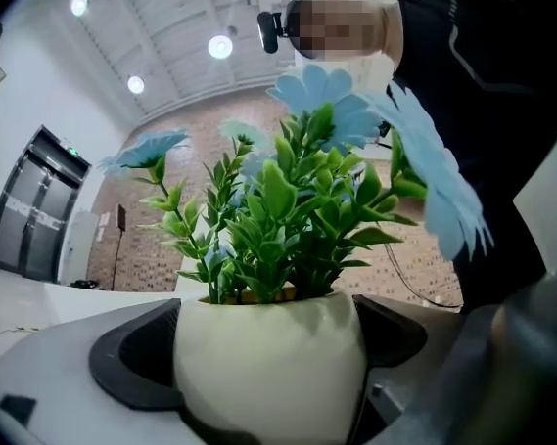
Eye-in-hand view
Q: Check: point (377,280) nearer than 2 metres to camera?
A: yes
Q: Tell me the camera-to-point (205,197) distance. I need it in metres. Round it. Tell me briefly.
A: Looks like 2.0 metres.
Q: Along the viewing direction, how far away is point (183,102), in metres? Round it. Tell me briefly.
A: Maybe 3.4 metres.
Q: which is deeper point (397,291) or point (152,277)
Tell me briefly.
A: Point (152,277).
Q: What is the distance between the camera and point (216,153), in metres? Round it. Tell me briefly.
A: The depth is 2.3 metres.
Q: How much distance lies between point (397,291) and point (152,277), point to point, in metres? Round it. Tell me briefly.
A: Estimated: 3.1 metres.
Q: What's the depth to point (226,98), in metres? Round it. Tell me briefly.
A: That's 3.2 metres.
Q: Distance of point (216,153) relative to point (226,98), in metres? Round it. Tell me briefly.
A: Straight line: 2.3 metres.
